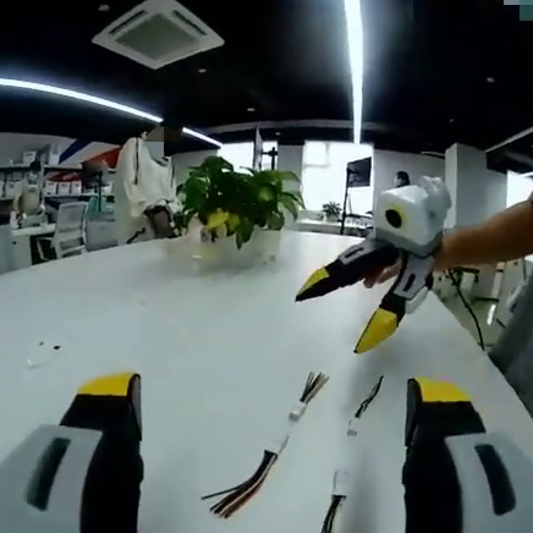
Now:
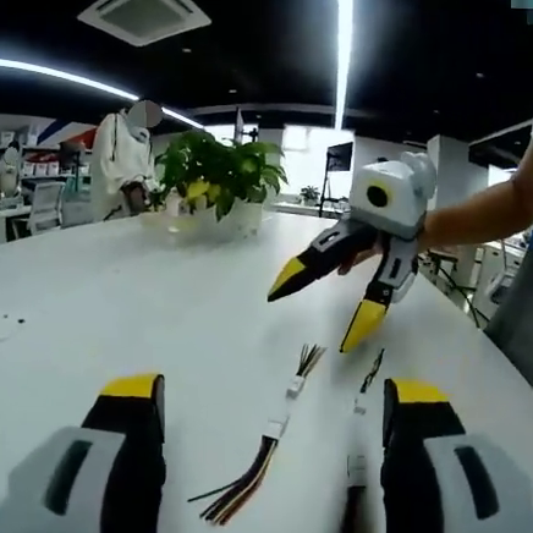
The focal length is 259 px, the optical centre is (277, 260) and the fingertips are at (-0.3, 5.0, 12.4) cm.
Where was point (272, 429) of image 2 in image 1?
[272, 445]
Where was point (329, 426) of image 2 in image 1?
[325, 443]
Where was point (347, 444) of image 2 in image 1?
[339, 460]
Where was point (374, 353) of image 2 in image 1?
[373, 380]
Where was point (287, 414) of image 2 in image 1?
[288, 433]
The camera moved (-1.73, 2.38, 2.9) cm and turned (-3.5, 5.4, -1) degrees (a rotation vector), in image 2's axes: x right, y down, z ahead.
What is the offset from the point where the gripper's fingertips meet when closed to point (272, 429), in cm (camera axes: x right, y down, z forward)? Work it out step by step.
In image 1: (272, 445)
Lens distortion: large, but it has little effect on this depth
Without the rotation = (272, 445) rotated by (3.5, -5.4, 1) degrees = (245, 423)
Parallax in x = 245 - 272 = -27 px
Pixels from centre = 245 - 277 = -32 px
Depth = (focal length * move right - pixels from centre * move ahead) / parallax = (259 * (-1.73) - (-32) * 2.9) / (-27) = (-448.07 - (-92.8)) / (-27) = -355.27 / (-27) = 13.2 cm
Right of the camera ~ -0.3 cm
Down from the camera ~ 10.3 cm
From the fingertips = (right, down, depth) - fingertips = (-0.3, 10.3, 13.2) - (-0.3, 5.0, 12.4) = (0.0, 5.3, 0.8) cm
If I closed now, would that point be between the fingertips? no
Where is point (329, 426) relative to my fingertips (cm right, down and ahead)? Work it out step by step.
In image 1: (325, 443)
Lens distortion: large, but it has little effect on this depth
Without the rotation = (325, 443) rotated by (3.5, -5.4, 1) degrees = (296, 419)
Parallax in x = 296 - 329 = -33 px
Pixels from centre = 296 - 277 = 19 px
Depth = (focal length * move right - pixels from centre * move ahead) / parallax = (259 * (-1.73) - 19 * 2.9) / (-33) = (-448.07 - 55.1) / (-33) = -503.17 / (-33) = 15.2 cm
Right of the camera ~ 3.7 cm
Down from the camera ~ 11.6 cm
From the fingertips = (right, down, depth) - fingertips = (3.7, 11.6, 15.2) - (-0.3, 5.0, 12.4) = (4.0, 6.6, 2.8) cm
If I closed now, would that point be between the fingertips? no
